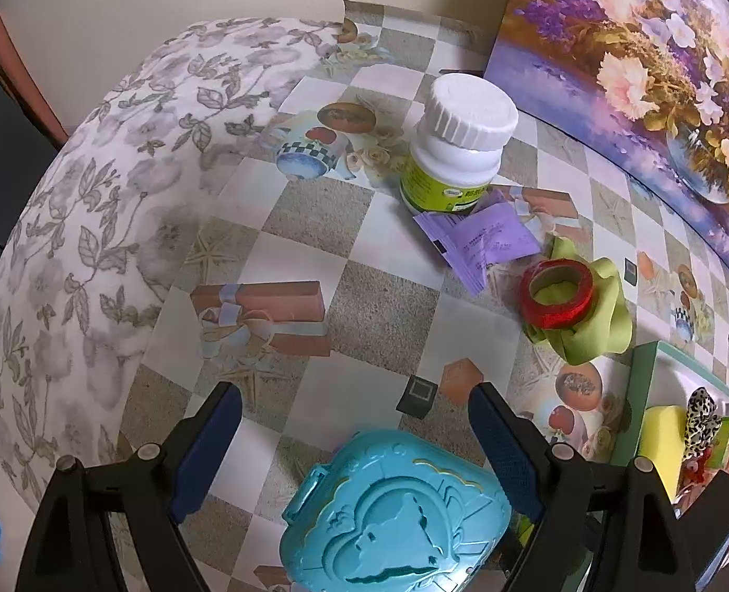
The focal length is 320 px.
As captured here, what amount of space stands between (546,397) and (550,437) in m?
0.031

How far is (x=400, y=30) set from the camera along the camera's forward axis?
283mm

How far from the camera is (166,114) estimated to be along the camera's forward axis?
10.20 inches

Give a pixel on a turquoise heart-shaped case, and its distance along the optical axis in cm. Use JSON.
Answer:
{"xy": [396, 521], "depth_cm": 9.4}

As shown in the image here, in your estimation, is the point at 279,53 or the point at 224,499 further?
the point at 279,53

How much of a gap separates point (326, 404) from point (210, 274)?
121mm

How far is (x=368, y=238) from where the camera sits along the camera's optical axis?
0.224m

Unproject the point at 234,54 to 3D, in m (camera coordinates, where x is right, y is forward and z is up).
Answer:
(-0.160, 0.294, 0.307)

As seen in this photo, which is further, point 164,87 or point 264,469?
point 164,87

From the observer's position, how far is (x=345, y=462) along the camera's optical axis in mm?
105

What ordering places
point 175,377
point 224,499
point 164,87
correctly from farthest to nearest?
point 164,87 > point 175,377 > point 224,499

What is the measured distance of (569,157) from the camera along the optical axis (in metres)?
0.267

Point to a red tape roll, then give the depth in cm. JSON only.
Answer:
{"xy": [556, 294], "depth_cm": 20.0}

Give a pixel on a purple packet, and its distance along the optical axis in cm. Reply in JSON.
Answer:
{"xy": [480, 239], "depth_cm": 18.6}

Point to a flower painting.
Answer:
[642,61]

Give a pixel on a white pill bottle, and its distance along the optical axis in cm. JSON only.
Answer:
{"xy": [459, 145], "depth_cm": 14.9}

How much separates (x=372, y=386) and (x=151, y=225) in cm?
21.6

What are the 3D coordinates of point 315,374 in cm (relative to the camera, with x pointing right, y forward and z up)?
(-3.1, 19.5, -4.9)

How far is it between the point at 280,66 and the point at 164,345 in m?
0.311

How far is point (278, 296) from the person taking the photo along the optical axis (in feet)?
0.682

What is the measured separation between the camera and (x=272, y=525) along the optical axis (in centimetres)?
16.3

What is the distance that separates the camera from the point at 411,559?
90mm
